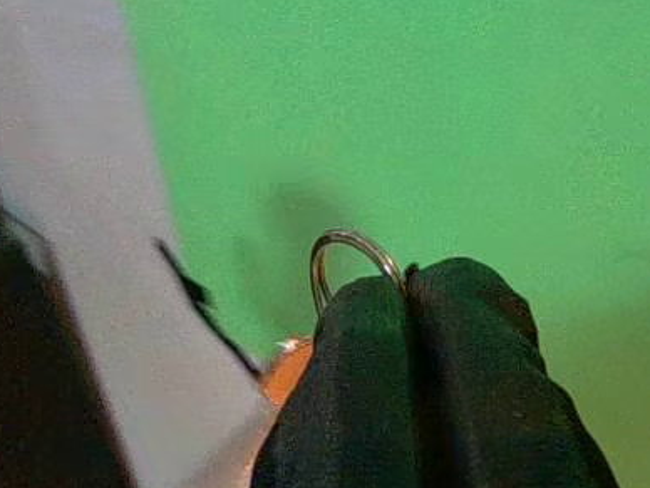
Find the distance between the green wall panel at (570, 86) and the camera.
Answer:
About 18.2 centimetres from the camera.
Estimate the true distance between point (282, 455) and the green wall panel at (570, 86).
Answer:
Close to 15.1 centimetres.
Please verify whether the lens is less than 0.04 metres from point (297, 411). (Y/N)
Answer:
N
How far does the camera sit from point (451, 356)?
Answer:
It's about 7.1 centimetres away.
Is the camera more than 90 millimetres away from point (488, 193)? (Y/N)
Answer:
Y
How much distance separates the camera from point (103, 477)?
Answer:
Its depth is about 81.5 centimetres.
